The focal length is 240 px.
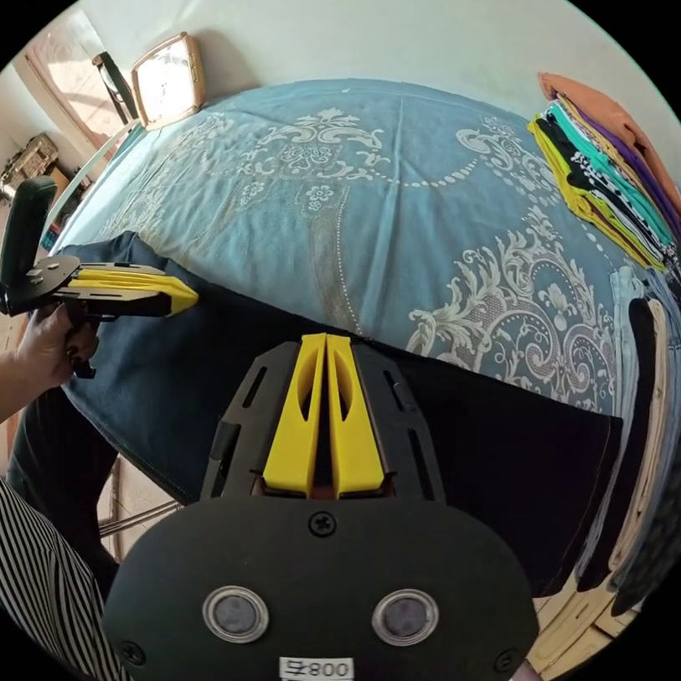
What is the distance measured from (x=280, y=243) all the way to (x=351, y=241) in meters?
0.103

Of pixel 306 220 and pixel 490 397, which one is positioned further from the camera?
pixel 306 220

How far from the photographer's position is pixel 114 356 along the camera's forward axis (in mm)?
272

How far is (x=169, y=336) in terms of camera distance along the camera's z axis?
27.0cm

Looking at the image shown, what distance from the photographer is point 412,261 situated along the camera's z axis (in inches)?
11.43

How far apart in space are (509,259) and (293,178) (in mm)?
381

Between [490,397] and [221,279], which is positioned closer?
[490,397]

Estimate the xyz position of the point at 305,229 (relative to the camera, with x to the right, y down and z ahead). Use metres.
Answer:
(-0.050, -0.162, 0.322)

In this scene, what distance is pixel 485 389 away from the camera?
22.8 cm

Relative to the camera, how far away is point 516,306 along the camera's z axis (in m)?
0.262

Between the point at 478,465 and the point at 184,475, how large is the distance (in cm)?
32.9

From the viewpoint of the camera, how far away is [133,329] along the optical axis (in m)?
0.282

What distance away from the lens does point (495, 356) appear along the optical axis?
0.807 feet

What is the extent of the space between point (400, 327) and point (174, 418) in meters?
0.293

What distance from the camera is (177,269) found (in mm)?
306

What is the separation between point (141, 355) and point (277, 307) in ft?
0.716

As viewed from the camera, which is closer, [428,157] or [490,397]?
[490,397]

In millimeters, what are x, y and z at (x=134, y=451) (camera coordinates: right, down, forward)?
(-276, 151, 220)

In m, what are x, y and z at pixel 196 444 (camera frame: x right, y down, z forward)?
(-0.163, 0.119, 0.222)

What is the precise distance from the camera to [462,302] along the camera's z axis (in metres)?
0.268

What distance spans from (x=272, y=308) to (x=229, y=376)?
0.311 ft
